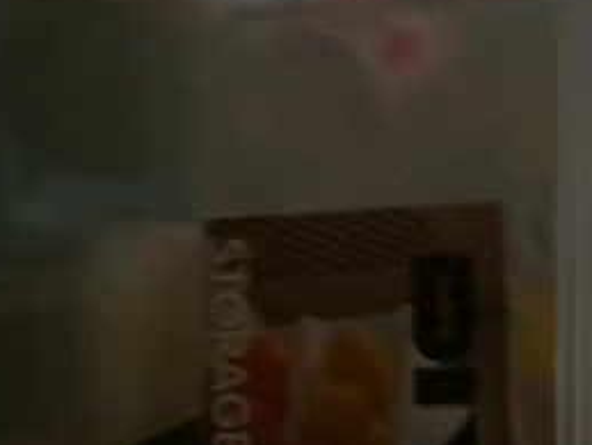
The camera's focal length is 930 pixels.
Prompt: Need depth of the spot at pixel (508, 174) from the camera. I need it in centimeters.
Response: 9.1

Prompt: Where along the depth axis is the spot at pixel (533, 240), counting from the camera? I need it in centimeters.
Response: 9.1

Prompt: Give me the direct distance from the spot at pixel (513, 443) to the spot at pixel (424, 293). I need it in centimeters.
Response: 1.8

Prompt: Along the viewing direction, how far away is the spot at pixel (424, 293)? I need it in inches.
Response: 3.6

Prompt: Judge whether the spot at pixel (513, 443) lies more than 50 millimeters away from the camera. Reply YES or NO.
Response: YES.

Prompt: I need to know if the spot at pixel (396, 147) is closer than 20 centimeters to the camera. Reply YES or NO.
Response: YES.

